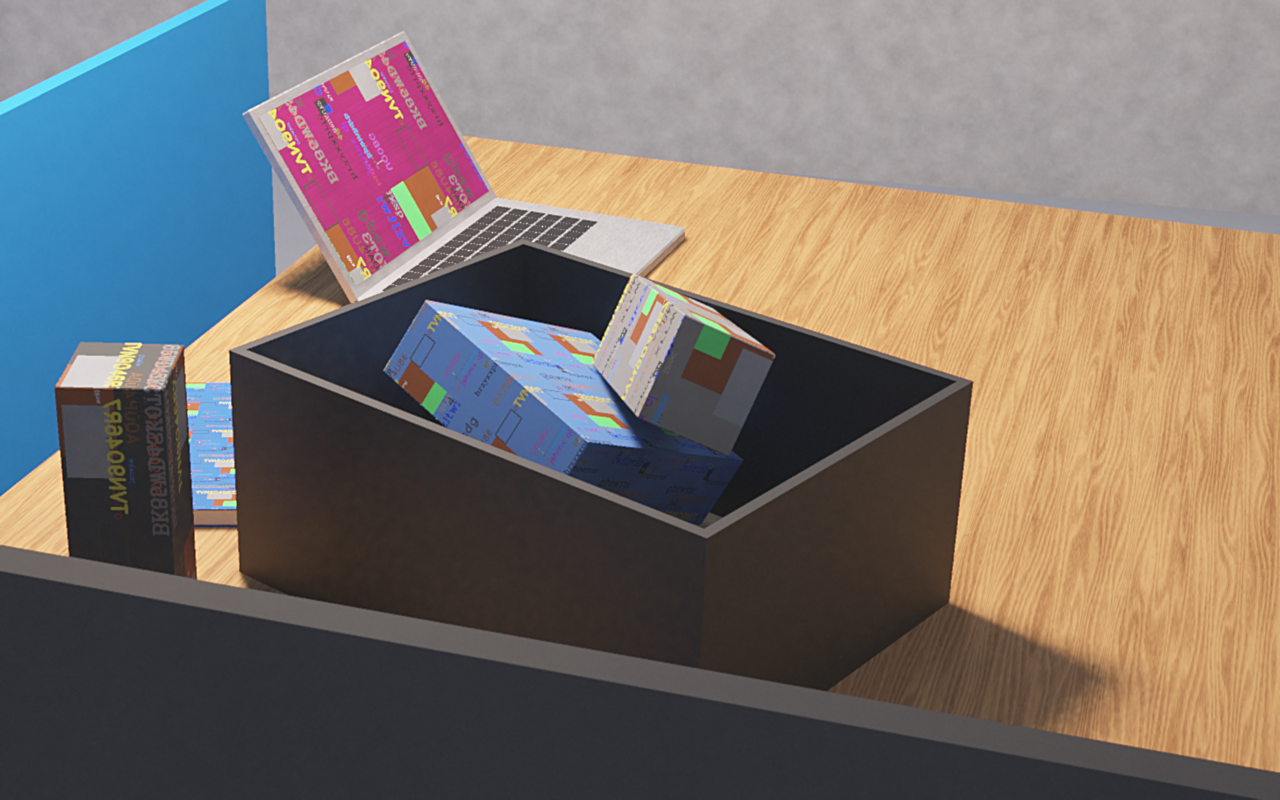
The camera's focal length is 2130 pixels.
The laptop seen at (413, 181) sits 209 cm from the camera.
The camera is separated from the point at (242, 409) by 144 cm.
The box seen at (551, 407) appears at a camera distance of 137 cm.
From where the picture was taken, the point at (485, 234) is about 211 cm away.
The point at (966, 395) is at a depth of 142 cm.
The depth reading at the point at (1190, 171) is 477 cm.
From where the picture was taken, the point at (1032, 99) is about 476 cm away.
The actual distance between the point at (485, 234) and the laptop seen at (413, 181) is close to 9 cm.
